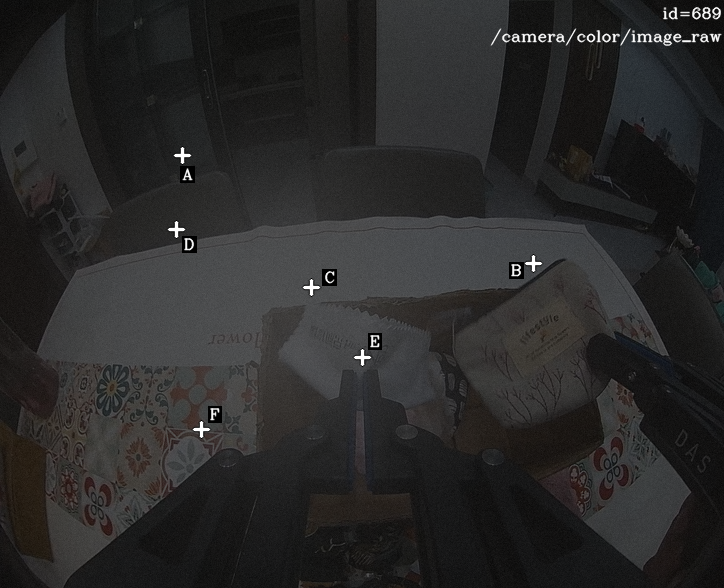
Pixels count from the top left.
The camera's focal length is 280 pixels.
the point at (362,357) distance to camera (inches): 4.9
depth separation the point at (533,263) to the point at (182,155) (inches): 29.0
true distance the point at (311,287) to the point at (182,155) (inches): 58.6
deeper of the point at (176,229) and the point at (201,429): point at (176,229)
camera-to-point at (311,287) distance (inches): 16.7
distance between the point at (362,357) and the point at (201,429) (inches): 11.2
